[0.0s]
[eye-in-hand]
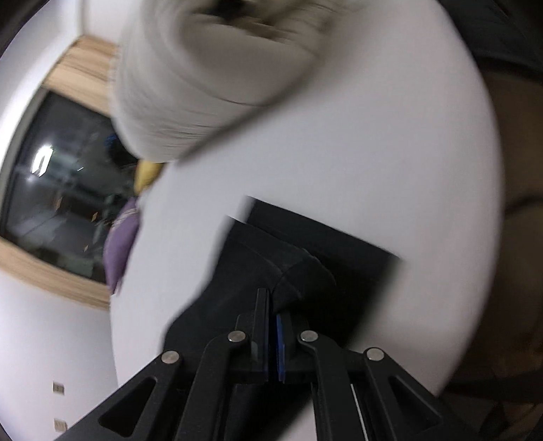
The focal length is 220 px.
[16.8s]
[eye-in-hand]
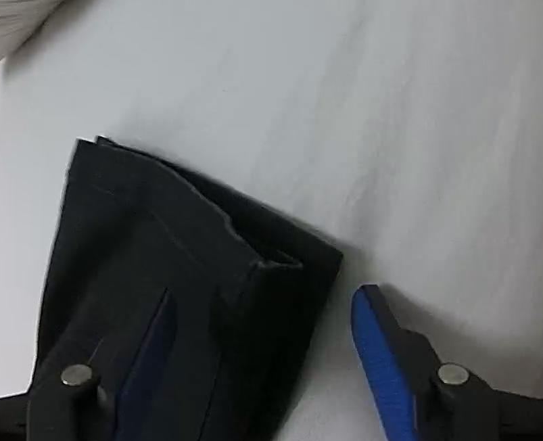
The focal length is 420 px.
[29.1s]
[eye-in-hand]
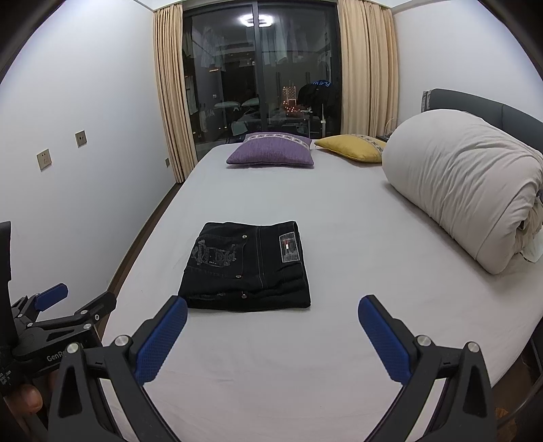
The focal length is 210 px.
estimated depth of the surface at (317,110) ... 215.4cm
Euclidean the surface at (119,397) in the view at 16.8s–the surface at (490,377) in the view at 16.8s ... 8.7cm
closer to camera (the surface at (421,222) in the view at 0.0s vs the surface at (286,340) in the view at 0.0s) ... the surface at (286,340) in the view at 0.0s
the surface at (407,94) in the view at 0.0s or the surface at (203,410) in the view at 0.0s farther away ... the surface at (407,94) in the view at 0.0s
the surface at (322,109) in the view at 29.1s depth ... 208.3cm
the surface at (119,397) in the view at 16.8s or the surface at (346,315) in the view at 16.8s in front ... the surface at (119,397) in the view at 16.8s
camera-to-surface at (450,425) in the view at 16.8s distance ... 6.6cm
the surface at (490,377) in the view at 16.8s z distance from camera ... 9.0cm
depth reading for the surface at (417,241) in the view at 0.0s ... 10.7cm
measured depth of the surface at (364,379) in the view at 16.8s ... 11.3cm
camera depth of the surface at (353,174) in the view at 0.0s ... 16.2cm
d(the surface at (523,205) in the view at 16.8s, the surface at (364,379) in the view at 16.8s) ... 6.5cm
